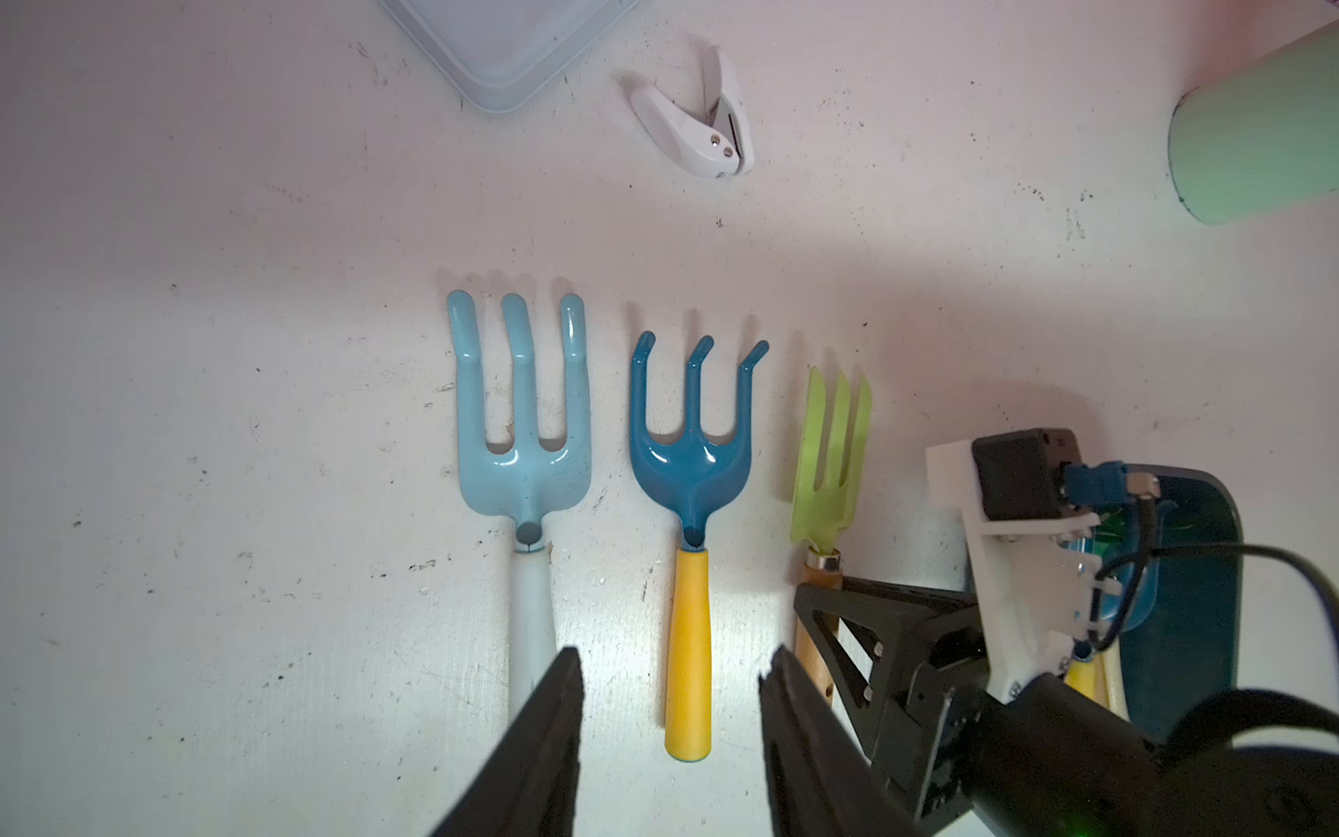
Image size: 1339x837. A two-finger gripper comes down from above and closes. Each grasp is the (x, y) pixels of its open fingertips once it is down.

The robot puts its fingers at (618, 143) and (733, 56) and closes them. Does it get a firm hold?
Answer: Yes

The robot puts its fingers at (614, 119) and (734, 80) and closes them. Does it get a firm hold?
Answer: Yes

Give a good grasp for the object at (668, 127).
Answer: [[626, 74], [758, 187]]

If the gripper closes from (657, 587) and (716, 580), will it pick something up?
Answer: Yes

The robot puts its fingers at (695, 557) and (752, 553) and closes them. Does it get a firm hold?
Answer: No

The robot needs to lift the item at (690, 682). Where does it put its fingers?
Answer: [[656, 541], [718, 538]]

